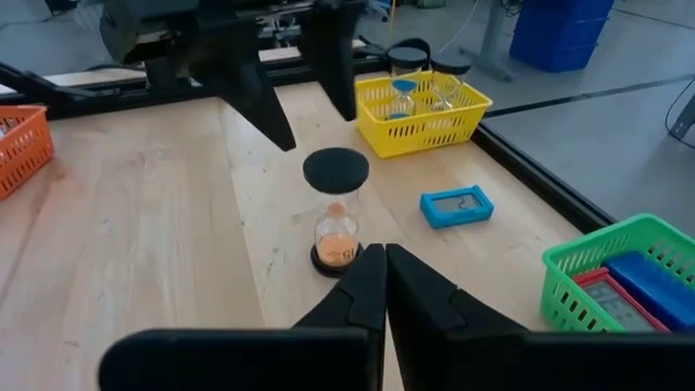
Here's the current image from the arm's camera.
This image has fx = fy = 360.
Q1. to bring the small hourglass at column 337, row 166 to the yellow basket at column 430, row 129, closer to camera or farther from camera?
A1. farther

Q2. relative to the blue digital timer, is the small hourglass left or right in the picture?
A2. left

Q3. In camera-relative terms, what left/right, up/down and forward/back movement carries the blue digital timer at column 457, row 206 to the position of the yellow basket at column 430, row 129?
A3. left 0.4 in / up 3.4 in / forward 2.6 in

